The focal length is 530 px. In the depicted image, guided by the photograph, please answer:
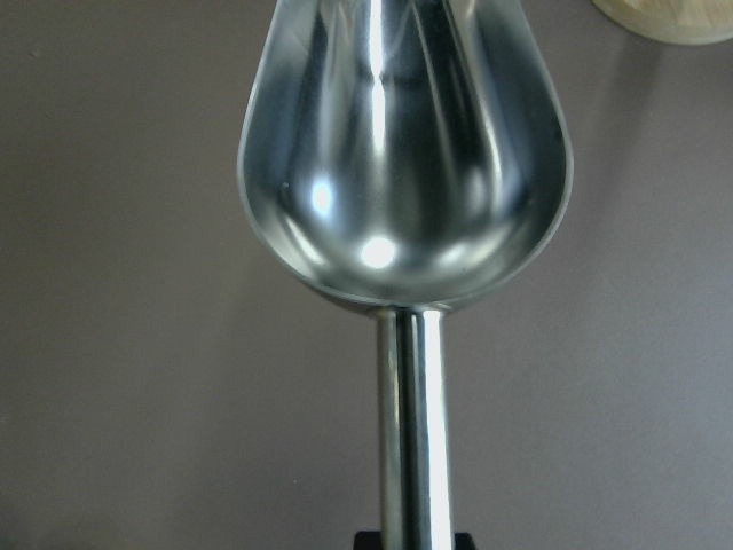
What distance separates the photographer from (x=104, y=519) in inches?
11.31

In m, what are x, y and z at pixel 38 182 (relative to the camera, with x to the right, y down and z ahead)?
(-0.203, -0.056, 0.325)

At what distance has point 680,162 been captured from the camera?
1.074 feet

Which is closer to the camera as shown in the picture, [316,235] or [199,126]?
[316,235]

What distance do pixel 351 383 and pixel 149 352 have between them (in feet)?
0.39

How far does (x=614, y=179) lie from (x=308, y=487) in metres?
0.26

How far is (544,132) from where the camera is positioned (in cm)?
15.4

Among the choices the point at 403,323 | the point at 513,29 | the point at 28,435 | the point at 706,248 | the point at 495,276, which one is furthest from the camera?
the point at 706,248

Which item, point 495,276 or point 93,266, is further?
point 93,266

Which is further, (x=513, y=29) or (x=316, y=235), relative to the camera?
(x=513, y=29)

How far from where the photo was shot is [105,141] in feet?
1.08

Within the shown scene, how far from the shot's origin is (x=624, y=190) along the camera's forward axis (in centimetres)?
32.4

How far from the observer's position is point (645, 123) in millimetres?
333

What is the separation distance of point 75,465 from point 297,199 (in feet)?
0.78

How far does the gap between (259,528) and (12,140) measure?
280 millimetres

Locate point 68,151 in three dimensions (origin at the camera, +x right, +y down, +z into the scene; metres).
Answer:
(-0.187, -0.076, 0.329)

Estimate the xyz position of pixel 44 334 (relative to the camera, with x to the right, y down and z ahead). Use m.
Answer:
(-0.188, 0.035, 0.307)

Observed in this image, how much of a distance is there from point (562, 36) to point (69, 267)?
0.34 meters

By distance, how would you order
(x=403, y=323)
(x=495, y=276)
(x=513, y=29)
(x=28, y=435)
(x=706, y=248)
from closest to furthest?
(x=403, y=323)
(x=495, y=276)
(x=513, y=29)
(x=28, y=435)
(x=706, y=248)

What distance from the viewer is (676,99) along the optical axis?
0.34m

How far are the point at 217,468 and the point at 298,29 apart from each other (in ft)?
0.77

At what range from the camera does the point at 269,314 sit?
309 mm

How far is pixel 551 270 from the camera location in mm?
314
